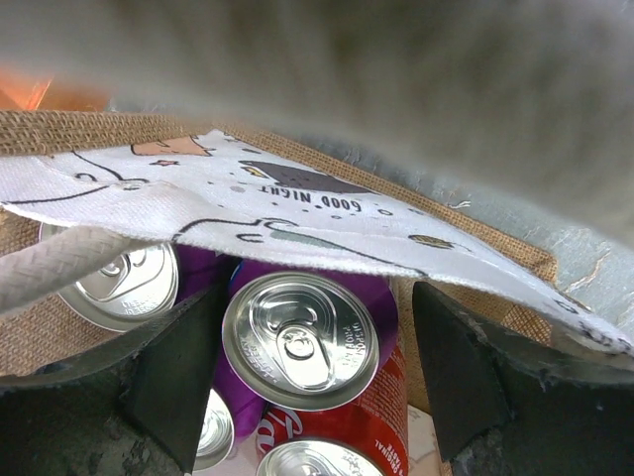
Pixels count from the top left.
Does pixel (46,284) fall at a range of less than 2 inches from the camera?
No.
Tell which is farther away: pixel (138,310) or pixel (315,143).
pixel (315,143)
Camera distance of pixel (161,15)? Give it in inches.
8.4
